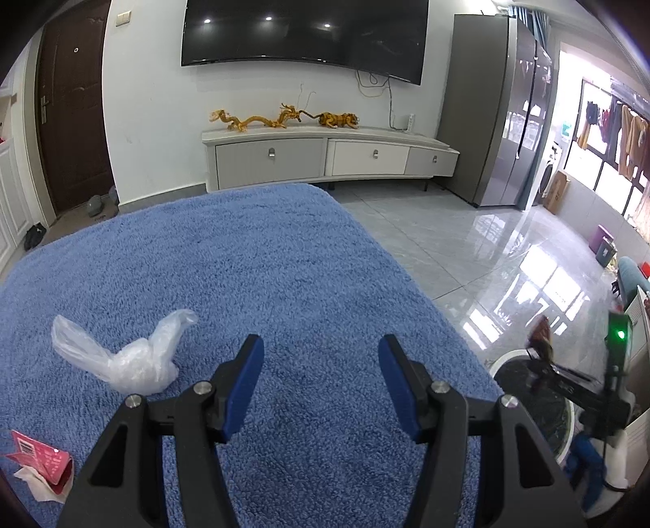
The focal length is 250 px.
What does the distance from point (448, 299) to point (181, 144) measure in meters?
1.544

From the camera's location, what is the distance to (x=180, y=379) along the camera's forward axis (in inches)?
5.21

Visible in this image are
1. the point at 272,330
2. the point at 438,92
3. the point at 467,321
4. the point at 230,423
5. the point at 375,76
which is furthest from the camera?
the point at 438,92

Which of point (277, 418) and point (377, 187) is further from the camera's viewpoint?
point (377, 187)

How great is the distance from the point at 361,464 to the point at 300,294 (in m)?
0.132

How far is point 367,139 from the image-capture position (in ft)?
4.210

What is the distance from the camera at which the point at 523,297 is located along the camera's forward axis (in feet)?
3.073

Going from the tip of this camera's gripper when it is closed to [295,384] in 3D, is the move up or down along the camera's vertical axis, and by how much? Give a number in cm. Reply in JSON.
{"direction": "down", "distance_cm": 3.2}

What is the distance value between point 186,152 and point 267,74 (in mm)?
640

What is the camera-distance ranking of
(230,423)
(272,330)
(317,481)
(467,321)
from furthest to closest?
(467,321), (272,330), (317,481), (230,423)

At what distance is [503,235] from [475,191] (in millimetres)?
432

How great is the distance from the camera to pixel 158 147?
104.8 centimetres

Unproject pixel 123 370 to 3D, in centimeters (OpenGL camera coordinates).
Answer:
(-11.5, -5.6, -10.2)

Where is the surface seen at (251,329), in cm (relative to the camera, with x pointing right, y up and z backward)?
(-4.9, -3.9, -16.8)

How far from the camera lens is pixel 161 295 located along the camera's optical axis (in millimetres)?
181

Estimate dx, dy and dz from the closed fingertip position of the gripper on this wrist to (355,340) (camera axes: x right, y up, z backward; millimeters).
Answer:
(24, -11, -38)

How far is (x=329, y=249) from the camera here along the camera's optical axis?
24.5 centimetres

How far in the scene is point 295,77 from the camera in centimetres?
110.6

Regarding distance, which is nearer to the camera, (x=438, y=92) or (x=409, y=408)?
(x=409, y=408)

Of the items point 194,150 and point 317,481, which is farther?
point 194,150

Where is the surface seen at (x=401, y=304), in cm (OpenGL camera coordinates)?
(6.6, -2.5, -19.7)

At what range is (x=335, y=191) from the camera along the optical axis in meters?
1.543

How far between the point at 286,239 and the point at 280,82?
1.368 m

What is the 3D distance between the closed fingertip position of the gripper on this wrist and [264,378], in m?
0.047

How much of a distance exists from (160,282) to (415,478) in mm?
244

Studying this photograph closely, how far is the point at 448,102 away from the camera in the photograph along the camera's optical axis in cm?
152.2

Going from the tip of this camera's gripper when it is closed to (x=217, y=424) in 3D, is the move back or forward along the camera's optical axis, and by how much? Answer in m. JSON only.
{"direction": "back", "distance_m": 0.069}
